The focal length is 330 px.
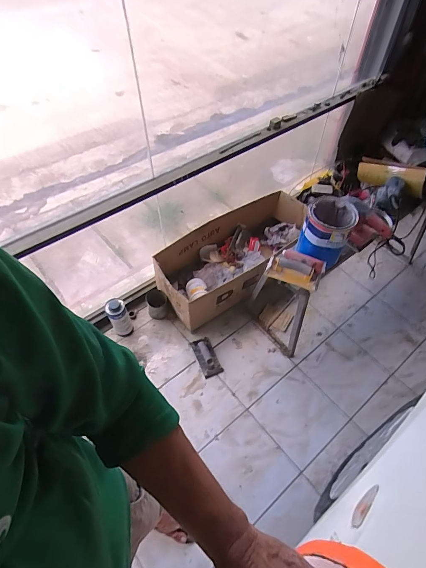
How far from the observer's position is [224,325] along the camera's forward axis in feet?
5.313

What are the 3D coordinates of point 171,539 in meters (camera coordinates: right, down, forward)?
(-0.140, 0.864, 1.120)

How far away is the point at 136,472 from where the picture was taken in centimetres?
37.8

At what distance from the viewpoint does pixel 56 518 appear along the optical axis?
0.940 feet

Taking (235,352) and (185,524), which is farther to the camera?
(235,352)

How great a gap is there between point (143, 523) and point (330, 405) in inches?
41.39

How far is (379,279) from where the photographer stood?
192.6 centimetres

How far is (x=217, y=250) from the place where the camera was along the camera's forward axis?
1742 mm

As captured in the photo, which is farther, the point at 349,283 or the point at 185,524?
the point at 349,283

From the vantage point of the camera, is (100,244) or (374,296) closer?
(374,296)

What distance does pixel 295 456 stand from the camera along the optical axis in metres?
1.276

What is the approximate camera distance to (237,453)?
4.112 feet

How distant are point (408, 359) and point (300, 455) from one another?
0.693 m

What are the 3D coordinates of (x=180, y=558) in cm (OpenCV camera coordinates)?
(-10.6, 91.0, 109.5)

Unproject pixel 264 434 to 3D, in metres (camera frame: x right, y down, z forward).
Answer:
(0.205, 0.597, 1.311)

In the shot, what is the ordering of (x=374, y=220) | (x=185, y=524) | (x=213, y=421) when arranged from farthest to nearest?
1. (x=213, y=421)
2. (x=374, y=220)
3. (x=185, y=524)

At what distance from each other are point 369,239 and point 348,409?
70.1 cm

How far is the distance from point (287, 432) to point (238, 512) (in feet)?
3.408

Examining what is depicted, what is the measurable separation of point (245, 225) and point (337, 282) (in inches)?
22.46

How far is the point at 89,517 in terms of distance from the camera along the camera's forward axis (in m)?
0.339

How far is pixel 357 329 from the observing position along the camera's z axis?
162.9cm

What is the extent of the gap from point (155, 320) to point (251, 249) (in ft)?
1.963

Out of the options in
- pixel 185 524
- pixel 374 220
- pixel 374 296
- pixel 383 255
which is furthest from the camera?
pixel 383 255
